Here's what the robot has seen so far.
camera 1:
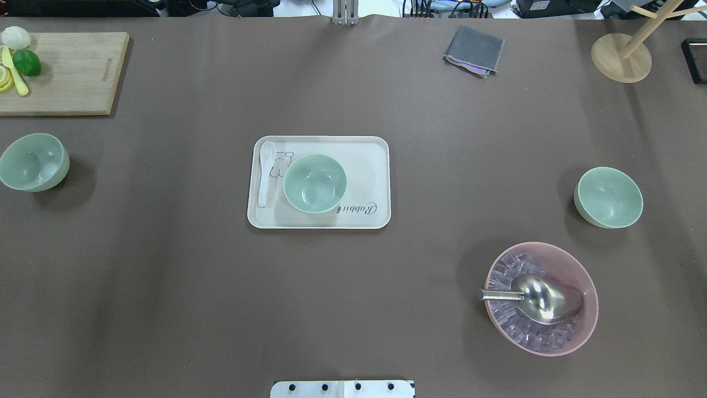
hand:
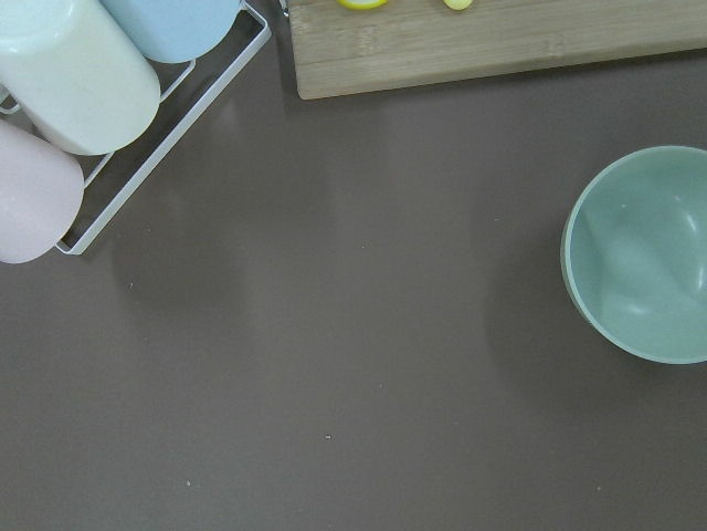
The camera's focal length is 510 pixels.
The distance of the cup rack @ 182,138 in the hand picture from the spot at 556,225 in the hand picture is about 29cm.
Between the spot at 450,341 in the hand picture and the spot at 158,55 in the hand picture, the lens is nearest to the spot at 158,55 in the hand picture.
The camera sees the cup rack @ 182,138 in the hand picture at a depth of 39cm.
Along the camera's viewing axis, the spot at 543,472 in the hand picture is 37cm out.
